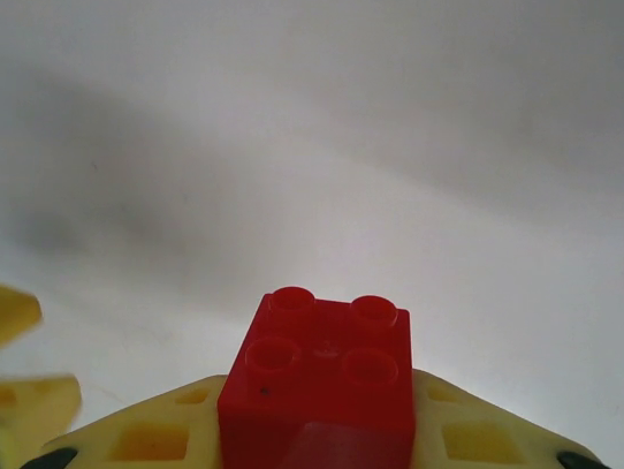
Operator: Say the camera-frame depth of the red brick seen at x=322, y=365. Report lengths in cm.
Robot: 7.7 centimeters.
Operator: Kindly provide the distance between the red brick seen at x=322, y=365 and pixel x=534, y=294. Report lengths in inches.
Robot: 5.6 inches.
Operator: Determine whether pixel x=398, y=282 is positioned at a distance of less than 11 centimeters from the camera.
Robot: No.
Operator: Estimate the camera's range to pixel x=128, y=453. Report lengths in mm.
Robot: 64 millimeters.
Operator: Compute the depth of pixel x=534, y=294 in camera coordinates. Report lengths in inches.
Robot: 7.3 inches.
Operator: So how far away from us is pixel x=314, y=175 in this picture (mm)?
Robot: 208 millimeters.
